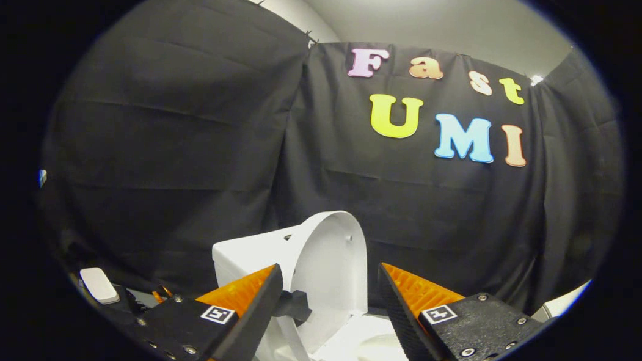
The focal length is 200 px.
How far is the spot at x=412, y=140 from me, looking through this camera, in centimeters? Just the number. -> 97.1
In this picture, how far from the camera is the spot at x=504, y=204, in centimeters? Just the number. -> 71.1
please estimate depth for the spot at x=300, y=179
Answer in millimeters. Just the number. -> 1112
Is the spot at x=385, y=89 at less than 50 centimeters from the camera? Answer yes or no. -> no
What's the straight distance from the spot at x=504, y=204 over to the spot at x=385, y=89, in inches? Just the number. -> 41.2
